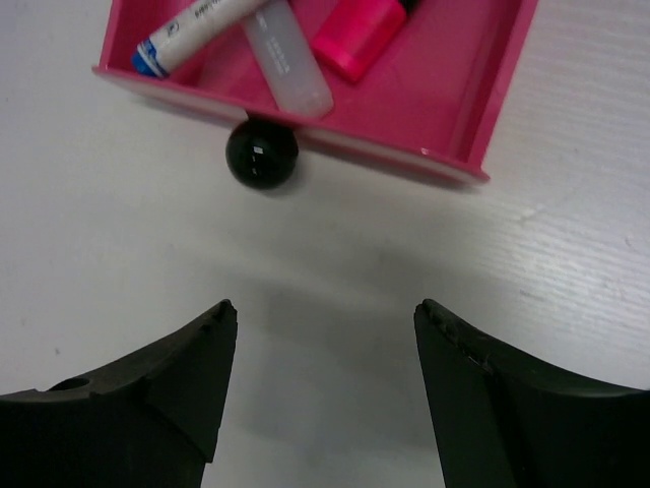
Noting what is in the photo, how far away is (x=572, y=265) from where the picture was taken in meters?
0.154

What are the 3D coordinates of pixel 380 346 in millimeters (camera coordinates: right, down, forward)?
(22, 43, 175)

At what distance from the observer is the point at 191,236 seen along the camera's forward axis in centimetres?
20.5

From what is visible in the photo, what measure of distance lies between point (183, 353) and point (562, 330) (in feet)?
0.455

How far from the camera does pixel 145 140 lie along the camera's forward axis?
21.6cm

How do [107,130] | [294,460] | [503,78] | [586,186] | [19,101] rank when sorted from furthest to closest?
[19,101] → [107,130] → [294,460] → [586,186] → [503,78]

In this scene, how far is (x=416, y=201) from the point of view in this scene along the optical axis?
17.2 centimetres

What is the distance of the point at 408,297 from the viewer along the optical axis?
6.76 inches

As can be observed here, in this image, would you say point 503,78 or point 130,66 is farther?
point 130,66

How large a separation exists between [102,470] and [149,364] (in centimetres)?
2.7

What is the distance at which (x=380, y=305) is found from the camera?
175mm

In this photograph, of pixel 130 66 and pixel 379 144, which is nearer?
pixel 379 144

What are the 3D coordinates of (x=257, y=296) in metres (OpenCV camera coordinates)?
(-0.035, 0.024, 0.193)

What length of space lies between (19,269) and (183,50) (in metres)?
0.178

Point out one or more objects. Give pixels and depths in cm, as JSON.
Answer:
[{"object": "pink marker", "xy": [361, 36], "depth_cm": 15.7}, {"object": "round black knob", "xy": [262, 154], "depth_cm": 15.8}, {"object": "pale tube", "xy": [289, 71], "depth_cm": 16.8}]

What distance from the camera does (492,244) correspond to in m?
0.163

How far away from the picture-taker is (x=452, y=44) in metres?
0.161

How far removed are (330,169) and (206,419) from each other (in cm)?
11.6
